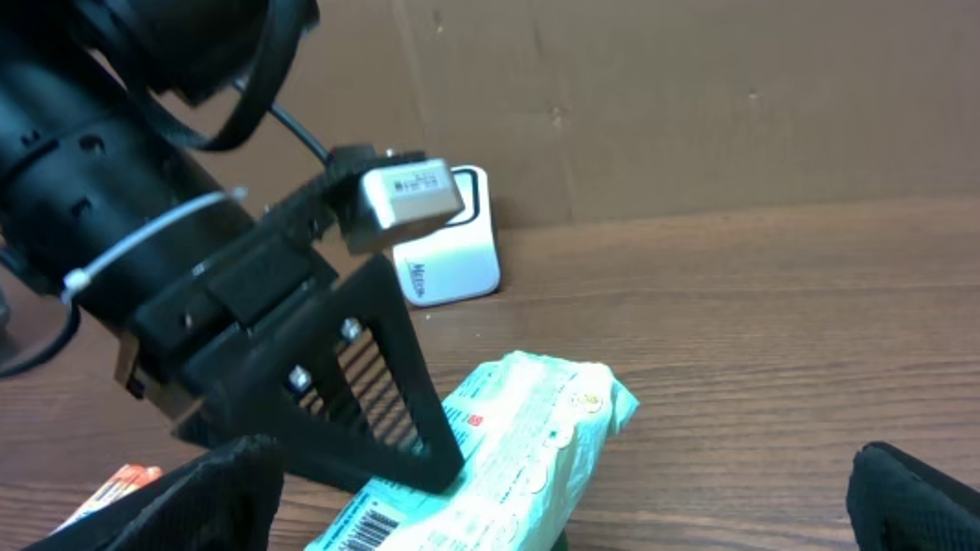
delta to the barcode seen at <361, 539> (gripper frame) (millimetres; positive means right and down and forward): [-64, 86, 58]
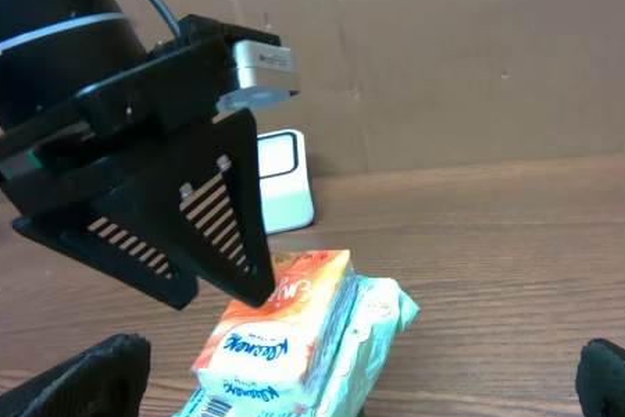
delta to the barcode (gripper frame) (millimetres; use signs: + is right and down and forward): [-62, 88, 60]
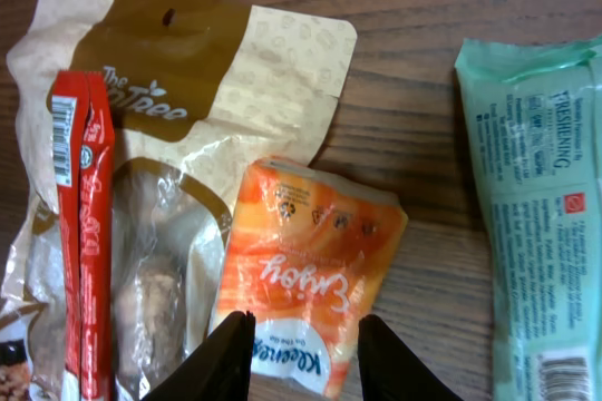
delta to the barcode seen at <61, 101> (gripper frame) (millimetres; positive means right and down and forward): [-90, -49, 62]
